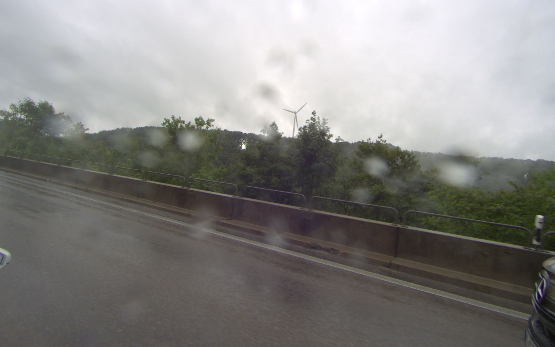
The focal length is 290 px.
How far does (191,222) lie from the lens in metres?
8.37

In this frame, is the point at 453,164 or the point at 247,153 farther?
the point at 453,164

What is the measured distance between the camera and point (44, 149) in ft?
93.2

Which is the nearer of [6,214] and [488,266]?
[488,266]

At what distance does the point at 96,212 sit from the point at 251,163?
1012 centimetres

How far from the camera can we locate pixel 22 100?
2727 centimetres

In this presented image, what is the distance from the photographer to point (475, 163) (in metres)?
18.0

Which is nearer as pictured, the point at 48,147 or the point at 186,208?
the point at 186,208

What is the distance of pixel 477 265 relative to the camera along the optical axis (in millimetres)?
5899

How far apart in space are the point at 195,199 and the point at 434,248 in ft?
24.6

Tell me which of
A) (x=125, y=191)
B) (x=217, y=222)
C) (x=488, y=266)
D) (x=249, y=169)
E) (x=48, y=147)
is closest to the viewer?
(x=488, y=266)

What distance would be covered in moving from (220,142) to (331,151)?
57.0 feet

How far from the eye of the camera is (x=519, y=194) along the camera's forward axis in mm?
10528

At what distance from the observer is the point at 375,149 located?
16.3m

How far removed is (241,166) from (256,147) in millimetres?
3201

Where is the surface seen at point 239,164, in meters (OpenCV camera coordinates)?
(-2.58, -1.04, 18.93)

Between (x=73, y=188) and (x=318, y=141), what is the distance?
11218 millimetres

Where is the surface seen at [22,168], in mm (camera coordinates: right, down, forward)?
(-15556, -748, 17346)

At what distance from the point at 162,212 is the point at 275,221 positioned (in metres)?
3.91

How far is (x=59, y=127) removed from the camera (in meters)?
28.5

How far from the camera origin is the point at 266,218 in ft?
28.1

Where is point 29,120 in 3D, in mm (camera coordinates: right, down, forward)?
(-24857, -5875, 28482)

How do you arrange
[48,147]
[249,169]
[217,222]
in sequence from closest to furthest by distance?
[217,222] < [249,169] < [48,147]
